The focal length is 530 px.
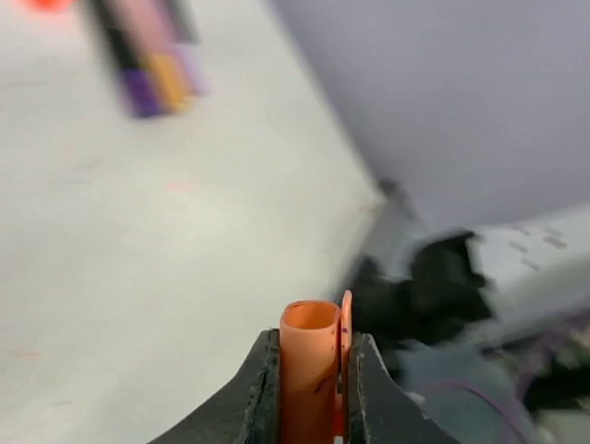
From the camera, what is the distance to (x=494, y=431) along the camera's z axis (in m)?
0.692

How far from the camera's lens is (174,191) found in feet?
1.322

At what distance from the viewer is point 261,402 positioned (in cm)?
9.5

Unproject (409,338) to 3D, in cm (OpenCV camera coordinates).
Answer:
(10.4, 10.5, 46.8)

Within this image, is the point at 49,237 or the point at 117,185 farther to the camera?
the point at 117,185

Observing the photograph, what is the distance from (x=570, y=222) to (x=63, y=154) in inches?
14.77

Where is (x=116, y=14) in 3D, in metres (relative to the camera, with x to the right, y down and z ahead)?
(-0.133, -0.155, 0.422)

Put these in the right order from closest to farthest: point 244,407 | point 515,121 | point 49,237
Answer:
1. point 244,407
2. point 49,237
3. point 515,121

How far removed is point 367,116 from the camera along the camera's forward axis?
2.459 feet

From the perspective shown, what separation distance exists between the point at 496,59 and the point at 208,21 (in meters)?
0.360

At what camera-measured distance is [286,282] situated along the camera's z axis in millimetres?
468

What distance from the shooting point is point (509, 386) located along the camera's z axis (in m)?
0.797

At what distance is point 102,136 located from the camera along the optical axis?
1.211ft

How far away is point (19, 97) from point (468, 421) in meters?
0.591

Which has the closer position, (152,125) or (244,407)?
(244,407)

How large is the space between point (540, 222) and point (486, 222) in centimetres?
33.0

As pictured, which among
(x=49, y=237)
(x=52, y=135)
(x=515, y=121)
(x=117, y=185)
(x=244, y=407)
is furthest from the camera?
(x=515, y=121)

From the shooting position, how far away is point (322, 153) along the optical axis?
60.8 centimetres

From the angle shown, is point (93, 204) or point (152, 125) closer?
point (93, 204)

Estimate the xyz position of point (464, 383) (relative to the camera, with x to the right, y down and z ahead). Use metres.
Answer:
(0.225, 0.215, 0.675)

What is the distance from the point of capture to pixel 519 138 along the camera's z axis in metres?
0.682

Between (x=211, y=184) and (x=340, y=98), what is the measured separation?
1.185ft

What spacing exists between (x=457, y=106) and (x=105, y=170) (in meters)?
0.493
